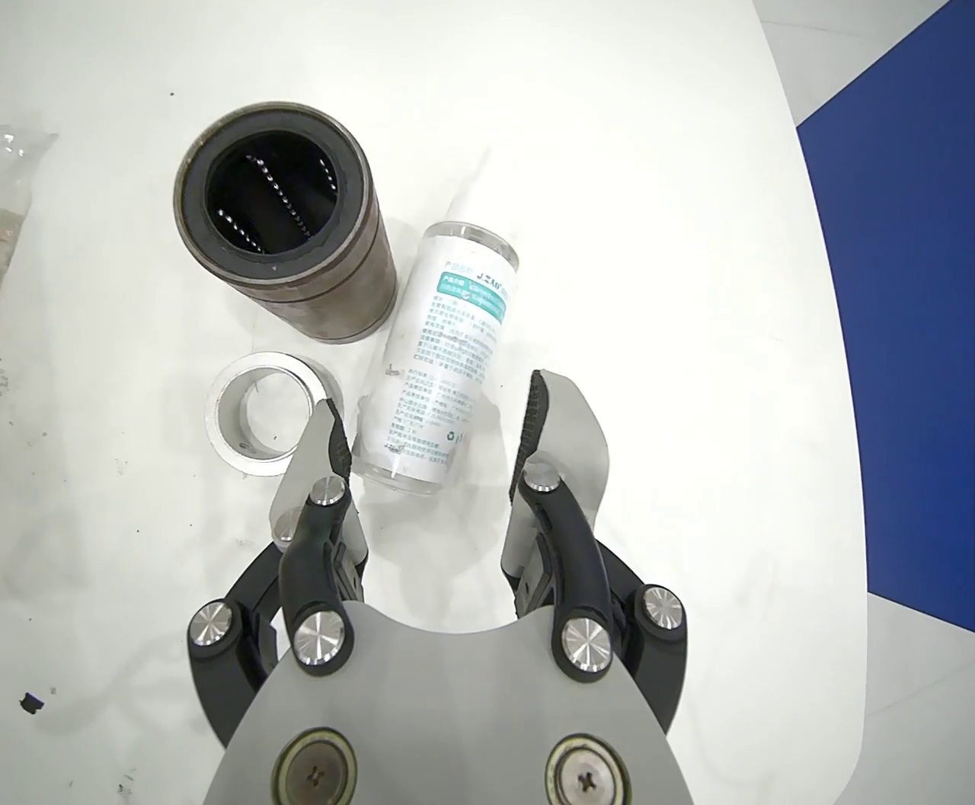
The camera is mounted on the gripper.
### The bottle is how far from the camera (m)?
0.119 meters

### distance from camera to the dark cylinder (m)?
0.118 meters

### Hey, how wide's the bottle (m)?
0.035 meters

